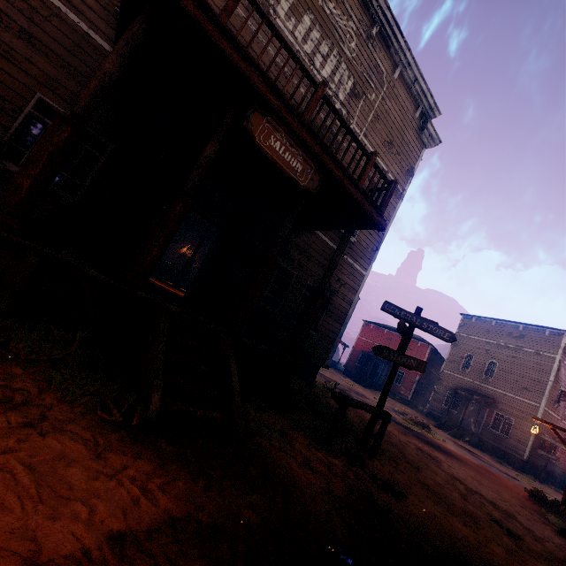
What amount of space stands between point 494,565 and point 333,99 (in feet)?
37.3

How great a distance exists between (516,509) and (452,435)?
16910 mm

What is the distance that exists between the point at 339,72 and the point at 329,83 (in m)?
0.62

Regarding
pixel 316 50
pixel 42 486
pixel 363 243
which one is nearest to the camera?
pixel 42 486

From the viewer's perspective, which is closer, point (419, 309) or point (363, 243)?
point (419, 309)

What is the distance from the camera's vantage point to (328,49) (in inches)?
356

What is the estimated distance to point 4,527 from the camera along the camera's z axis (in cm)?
137

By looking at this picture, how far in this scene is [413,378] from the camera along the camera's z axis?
29.5 meters

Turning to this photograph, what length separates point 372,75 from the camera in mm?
10266

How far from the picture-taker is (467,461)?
12594 mm

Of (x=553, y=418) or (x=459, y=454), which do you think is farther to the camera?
(x=553, y=418)

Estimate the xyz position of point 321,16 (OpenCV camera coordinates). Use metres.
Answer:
(1.18, -8.20, 8.70)

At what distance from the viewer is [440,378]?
27.8 metres

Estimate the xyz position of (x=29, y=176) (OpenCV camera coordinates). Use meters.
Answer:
(-3.15, -1.32, 3.52)

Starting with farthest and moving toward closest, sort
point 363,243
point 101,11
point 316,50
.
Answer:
point 363,243 > point 316,50 > point 101,11

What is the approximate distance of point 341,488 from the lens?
11.8ft

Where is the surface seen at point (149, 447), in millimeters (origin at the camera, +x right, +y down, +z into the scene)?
(-1188, 1455, 2510)

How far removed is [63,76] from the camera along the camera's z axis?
559 centimetres

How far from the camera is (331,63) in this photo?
9164 mm

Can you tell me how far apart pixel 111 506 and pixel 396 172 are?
516 inches

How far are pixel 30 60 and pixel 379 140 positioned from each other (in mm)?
10294

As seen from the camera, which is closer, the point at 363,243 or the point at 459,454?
the point at 363,243

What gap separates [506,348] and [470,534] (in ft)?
86.2
